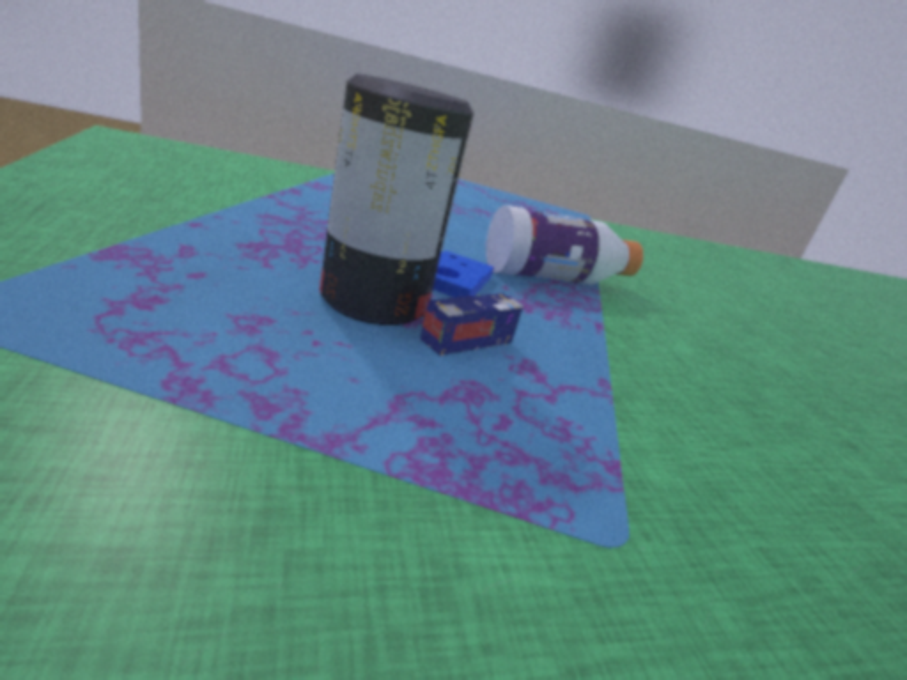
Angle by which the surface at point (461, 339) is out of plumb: 0 degrees
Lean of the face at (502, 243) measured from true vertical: 0 degrees
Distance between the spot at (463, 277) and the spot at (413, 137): 14 centimetres
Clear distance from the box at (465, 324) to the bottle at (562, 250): 9 centimetres
